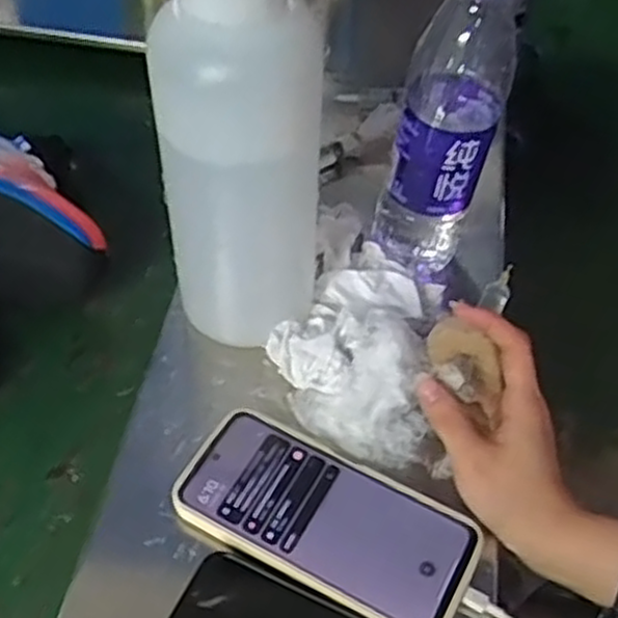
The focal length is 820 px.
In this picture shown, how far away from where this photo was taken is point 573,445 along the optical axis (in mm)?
1433

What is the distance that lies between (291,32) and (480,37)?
15.5 cm

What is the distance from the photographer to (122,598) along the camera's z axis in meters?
0.44

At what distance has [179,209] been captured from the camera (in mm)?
485

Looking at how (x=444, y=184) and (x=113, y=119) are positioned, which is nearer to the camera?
(x=444, y=184)

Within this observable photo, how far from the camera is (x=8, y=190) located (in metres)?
0.57

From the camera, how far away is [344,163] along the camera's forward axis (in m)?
0.70

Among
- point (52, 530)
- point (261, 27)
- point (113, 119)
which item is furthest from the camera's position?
point (113, 119)

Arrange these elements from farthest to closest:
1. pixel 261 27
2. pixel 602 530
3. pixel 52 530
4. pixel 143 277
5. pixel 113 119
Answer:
pixel 113 119, pixel 143 277, pixel 52 530, pixel 602 530, pixel 261 27

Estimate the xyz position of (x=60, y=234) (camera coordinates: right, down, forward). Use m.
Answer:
(-0.172, -0.052, 0.567)

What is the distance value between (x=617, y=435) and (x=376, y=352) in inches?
42.38

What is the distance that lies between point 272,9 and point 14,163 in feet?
1.02

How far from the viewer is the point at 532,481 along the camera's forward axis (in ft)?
1.50

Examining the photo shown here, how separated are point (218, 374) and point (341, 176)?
23.8 centimetres

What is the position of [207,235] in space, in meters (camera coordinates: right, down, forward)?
(-0.061, -0.044, 0.487)

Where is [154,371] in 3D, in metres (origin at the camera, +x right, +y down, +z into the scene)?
(-0.105, 0.043, 0.553)

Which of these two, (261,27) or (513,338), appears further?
(513,338)

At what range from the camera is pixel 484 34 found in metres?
0.51

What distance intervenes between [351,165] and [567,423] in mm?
914

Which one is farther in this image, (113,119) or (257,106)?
(113,119)

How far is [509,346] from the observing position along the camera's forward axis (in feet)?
1.55

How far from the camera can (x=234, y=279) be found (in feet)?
1.68

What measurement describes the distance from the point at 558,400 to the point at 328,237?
3.829ft
